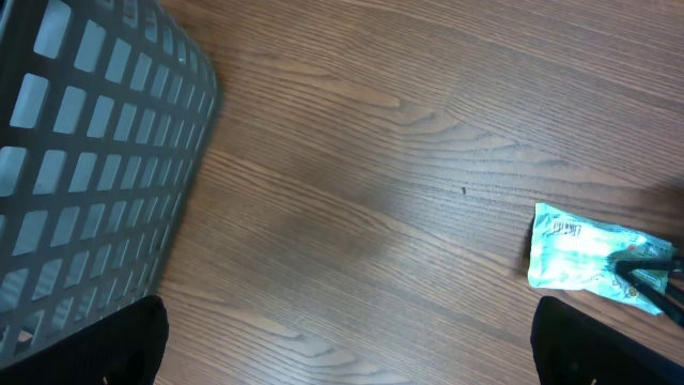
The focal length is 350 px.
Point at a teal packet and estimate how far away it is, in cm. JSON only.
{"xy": [575, 241], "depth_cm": 33.8}
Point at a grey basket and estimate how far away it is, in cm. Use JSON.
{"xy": [110, 92], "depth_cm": 21.9}
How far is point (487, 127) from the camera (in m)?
0.37
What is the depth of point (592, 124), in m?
0.36
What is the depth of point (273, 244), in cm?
39.8
